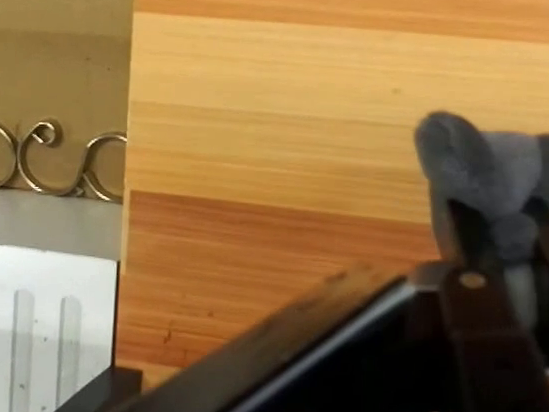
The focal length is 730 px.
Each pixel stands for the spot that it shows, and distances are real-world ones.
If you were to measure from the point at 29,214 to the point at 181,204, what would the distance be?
11.2 centimetres

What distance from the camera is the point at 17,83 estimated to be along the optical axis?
38.5 centimetres

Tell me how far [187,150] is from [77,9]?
0.474 ft

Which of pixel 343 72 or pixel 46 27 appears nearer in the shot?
pixel 343 72

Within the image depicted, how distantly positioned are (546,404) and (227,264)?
0.595 feet

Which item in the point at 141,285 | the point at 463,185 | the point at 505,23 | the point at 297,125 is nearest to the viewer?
the point at 463,185

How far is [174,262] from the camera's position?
26.7cm

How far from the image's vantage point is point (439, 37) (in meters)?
0.228

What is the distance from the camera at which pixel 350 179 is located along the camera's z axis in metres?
0.244

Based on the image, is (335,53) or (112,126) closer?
(335,53)

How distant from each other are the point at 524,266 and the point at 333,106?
11.1 cm

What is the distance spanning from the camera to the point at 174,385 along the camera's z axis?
0.343 ft

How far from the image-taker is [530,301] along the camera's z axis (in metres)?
0.141

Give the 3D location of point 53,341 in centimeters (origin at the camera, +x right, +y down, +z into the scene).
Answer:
(-7.9, 4.9, 28.4)

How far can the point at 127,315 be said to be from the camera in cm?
27.4

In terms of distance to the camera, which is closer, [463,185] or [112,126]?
[463,185]

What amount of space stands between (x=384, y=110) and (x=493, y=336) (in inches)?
5.68

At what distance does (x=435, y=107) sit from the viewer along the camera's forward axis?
232mm

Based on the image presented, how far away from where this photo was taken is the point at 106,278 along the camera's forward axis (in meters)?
0.276

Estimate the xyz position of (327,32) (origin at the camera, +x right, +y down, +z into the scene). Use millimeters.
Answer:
(18, -57, 239)

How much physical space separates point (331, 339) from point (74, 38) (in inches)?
11.72

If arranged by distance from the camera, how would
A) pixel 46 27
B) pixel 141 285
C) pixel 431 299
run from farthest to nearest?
pixel 46 27, pixel 141 285, pixel 431 299

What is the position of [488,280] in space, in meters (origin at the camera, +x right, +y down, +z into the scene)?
(0.037, 0.013, 0.124)
